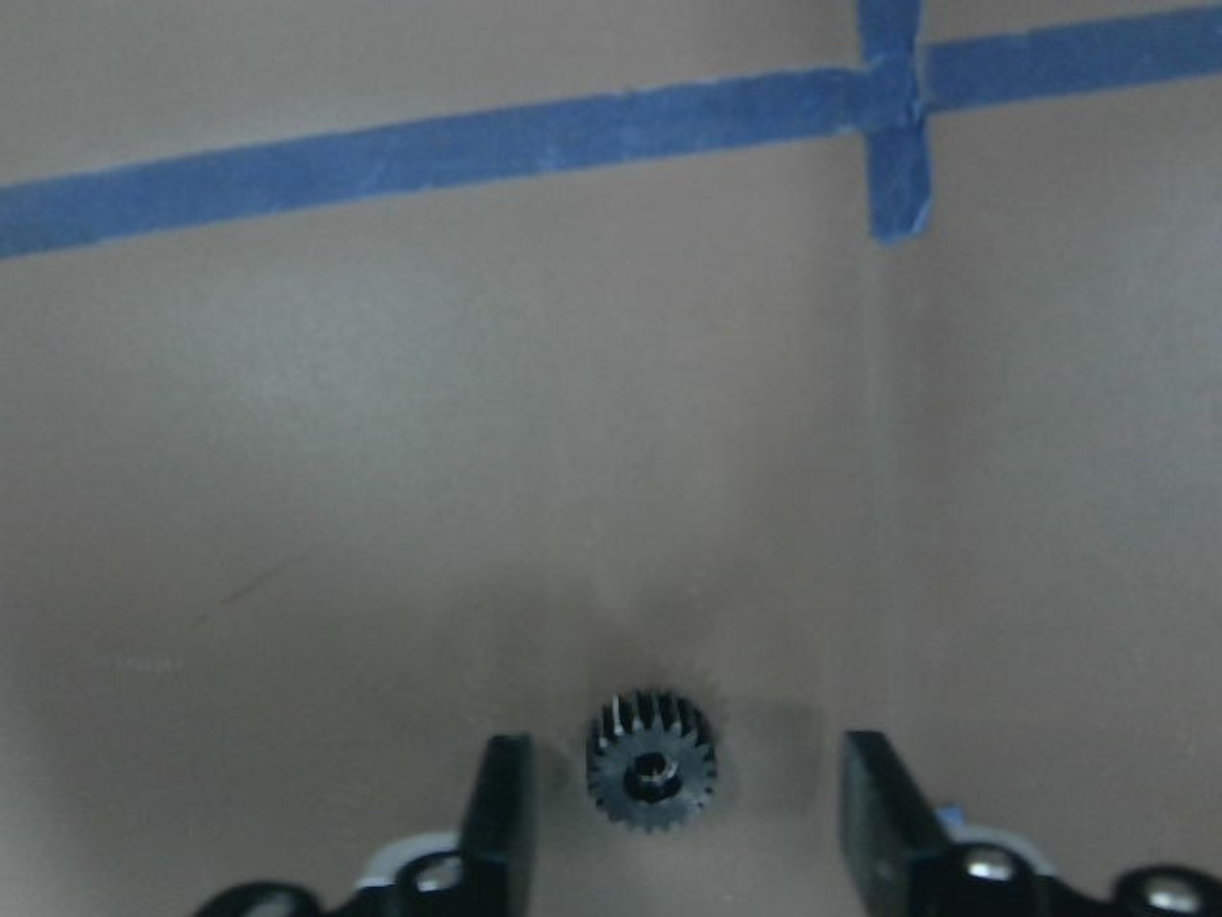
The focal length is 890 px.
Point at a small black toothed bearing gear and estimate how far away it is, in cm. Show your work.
Location: (652, 763)
Edges: (651, 690), (651, 830)
Size in the image = 830 - 690 = 140 px
Actual size ≈ 2.3 cm
Depth = focal length · actual size / size in the image = 890 · 2.3 / 140 = 14.6 cm
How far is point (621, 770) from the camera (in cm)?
14.6
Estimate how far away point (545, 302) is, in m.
0.138
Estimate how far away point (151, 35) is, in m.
0.127
